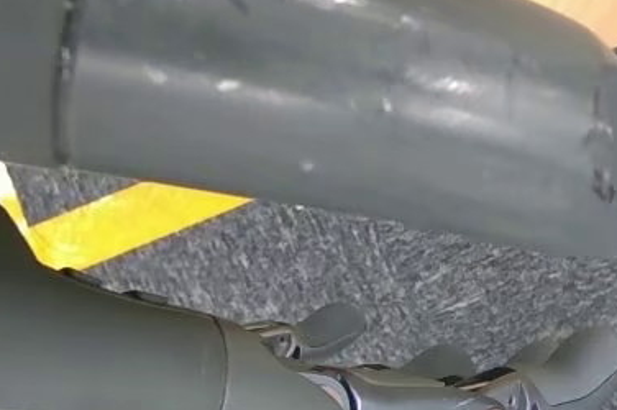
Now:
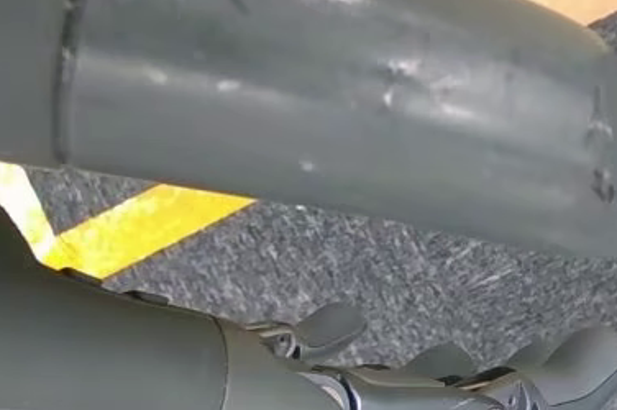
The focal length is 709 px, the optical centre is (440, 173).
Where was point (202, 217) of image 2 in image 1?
[179, 219]
